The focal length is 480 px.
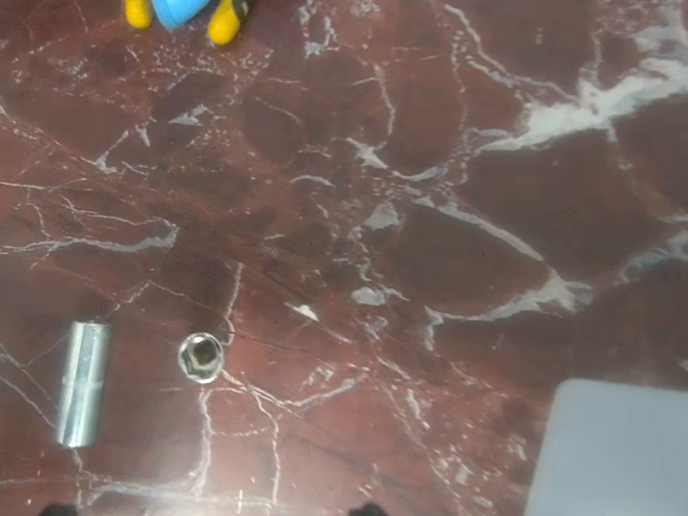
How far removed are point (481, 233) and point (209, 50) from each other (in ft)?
0.450

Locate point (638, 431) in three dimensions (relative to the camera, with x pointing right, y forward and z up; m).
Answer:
(0.080, 0.167, -0.046)

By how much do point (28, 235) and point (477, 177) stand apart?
19.6 cm

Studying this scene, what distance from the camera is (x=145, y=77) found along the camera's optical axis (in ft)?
0.657

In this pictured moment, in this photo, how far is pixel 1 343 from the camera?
18.3 cm

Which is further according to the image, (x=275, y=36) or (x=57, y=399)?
(x=275, y=36)

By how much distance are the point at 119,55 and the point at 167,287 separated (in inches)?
4.00

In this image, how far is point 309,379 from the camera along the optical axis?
0.206 metres

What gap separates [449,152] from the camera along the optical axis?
0.221 meters

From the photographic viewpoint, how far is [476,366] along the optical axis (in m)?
0.217

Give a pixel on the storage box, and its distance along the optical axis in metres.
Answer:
(607, 425), 0.181 metres

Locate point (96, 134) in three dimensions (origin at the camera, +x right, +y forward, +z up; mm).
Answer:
(-111, 195, 53)

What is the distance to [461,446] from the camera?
0.214 m

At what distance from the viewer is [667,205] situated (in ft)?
0.766

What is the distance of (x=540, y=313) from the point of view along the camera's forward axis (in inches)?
8.78

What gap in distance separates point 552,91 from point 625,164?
0.128 ft
